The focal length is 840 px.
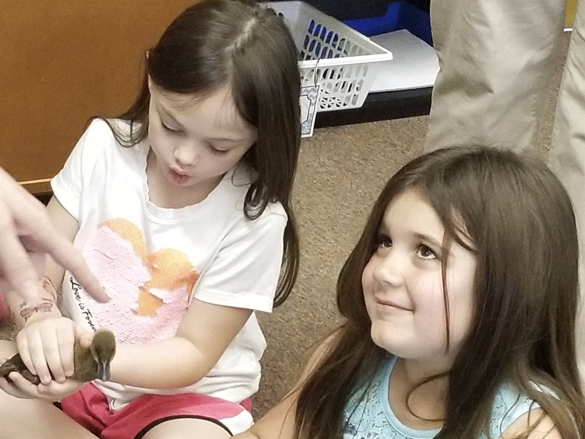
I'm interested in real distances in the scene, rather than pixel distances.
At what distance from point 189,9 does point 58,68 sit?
477mm

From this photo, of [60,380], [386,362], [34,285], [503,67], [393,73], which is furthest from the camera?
[393,73]

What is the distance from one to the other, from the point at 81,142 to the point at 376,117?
1.10 meters

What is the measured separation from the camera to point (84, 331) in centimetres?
78

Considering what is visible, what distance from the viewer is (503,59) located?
1160 millimetres

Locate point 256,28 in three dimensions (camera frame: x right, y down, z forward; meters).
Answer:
(-0.04, -0.21, 0.92)

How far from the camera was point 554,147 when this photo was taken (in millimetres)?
1086

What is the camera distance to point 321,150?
1854 millimetres

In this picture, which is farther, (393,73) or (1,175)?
(393,73)

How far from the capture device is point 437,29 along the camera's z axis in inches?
51.3

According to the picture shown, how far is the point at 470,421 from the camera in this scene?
0.83m

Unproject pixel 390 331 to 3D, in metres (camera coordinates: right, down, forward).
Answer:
(0.09, 0.11, 0.79)

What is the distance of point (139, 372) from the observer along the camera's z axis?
35.9 inches

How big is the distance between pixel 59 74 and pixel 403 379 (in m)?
0.80

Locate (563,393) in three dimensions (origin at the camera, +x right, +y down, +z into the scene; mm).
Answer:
(272, 175, 839)

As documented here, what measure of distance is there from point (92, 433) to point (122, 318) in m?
0.14

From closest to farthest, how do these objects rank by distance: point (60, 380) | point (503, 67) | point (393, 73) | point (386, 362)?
1. point (60, 380)
2. point (386, 362)
3. point (503, 67)
4. point (393, 73)

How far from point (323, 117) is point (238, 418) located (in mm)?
1058

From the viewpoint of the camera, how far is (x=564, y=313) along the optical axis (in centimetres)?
84

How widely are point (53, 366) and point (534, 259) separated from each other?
0.46m

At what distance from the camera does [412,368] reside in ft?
2.94

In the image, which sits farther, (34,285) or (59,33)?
(59,33)
